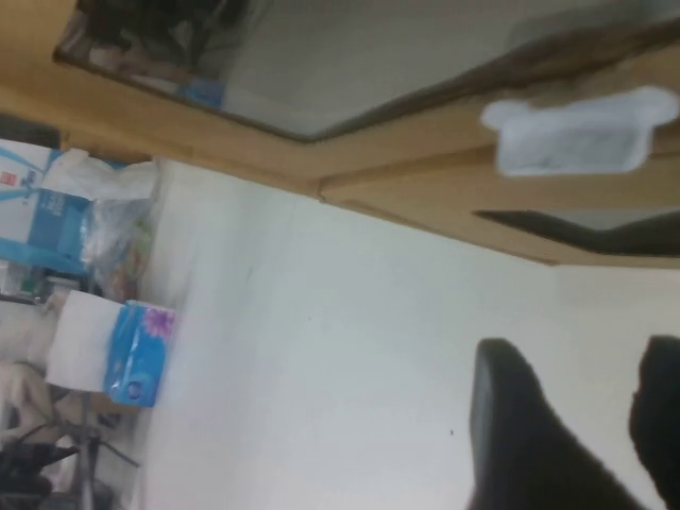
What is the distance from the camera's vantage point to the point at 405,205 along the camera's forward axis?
0.774 feet

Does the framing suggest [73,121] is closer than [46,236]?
Yes

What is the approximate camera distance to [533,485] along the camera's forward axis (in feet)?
0.20

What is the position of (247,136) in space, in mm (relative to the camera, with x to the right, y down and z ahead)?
(-26, -39, 197)

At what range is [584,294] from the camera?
1.045 ft

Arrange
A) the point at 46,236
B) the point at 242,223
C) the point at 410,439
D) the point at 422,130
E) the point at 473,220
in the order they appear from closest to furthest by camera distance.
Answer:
the point at 422,130 < the point at 473,220 < the point at 410,439 < the point at 242,223 < the point at 46,236

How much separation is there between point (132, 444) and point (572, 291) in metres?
0.74

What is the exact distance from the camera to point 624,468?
282 mm

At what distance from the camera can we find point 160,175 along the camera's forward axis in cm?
112.9

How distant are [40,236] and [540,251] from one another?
3.386 ft

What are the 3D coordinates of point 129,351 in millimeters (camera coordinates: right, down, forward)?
(-261, 115, 833)

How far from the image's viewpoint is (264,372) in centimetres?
58.7

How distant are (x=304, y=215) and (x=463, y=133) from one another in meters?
0.44

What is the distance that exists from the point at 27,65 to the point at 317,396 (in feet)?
1.23

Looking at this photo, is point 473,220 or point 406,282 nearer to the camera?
point 473,220

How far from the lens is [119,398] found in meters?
0.82

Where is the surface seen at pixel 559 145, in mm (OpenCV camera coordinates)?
(44, -23, 125)

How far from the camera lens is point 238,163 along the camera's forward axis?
222mm

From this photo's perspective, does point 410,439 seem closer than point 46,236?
Yes

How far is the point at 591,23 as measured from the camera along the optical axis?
0.11 m

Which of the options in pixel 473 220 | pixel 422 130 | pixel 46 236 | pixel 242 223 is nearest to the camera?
pixel 422 130

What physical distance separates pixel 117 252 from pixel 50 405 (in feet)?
0.88

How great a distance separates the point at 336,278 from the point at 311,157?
0.32m
